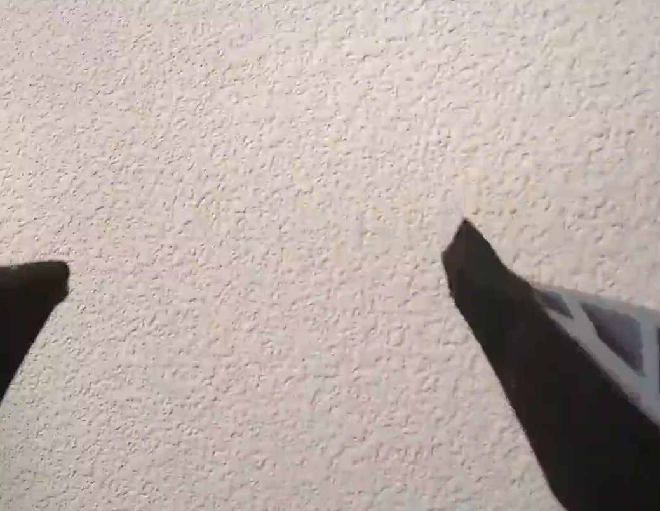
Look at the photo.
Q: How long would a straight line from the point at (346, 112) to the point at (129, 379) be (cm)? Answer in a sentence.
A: I get 14.0 cm.
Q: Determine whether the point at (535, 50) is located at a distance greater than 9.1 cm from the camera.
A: Yes
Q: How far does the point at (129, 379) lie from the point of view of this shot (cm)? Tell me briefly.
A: Close to 25.5 cm.
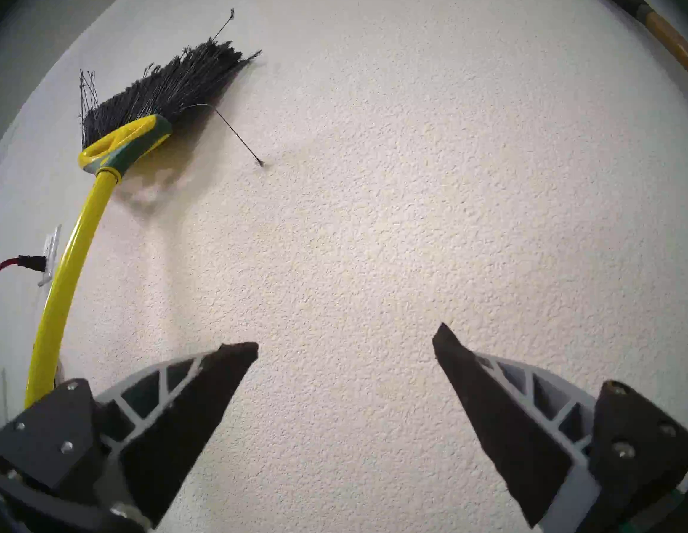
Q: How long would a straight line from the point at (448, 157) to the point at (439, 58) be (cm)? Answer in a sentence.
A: I get 13.3 cm.
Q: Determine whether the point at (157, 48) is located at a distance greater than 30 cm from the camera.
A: Yes
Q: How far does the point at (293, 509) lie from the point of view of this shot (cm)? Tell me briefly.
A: Close to 20.9 cm.
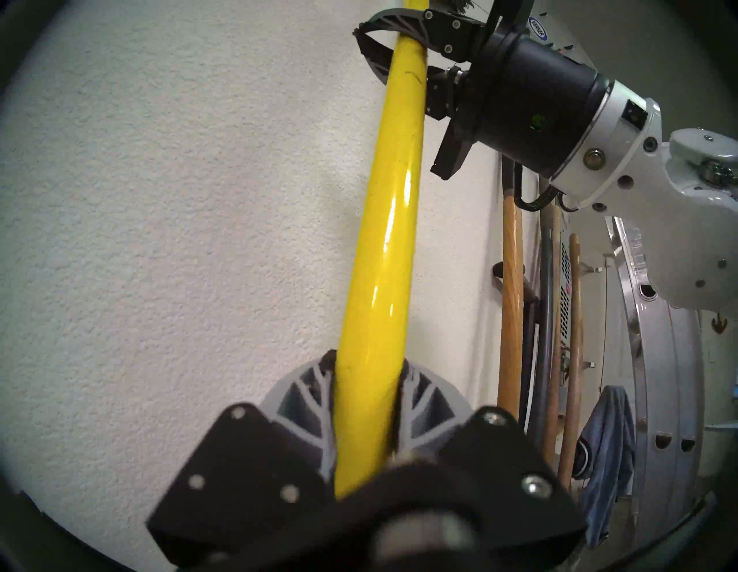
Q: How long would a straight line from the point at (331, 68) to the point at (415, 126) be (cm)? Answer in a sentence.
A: I get 18.4 cm.
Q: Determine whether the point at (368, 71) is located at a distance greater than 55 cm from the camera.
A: No
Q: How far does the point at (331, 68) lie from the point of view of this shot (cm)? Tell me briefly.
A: Close to 25.7 cm.
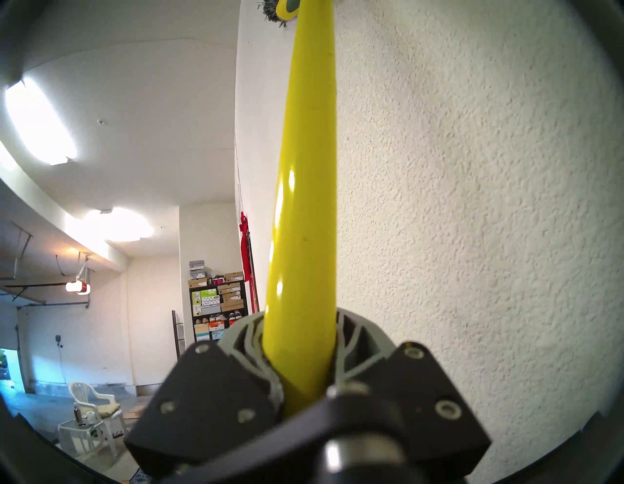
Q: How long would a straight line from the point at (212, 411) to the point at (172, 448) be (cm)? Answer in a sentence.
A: I get 1.3 cm.
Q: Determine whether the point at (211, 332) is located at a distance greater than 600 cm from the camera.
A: No
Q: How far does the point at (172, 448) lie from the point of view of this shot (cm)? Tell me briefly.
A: Close to 4.1 cm.
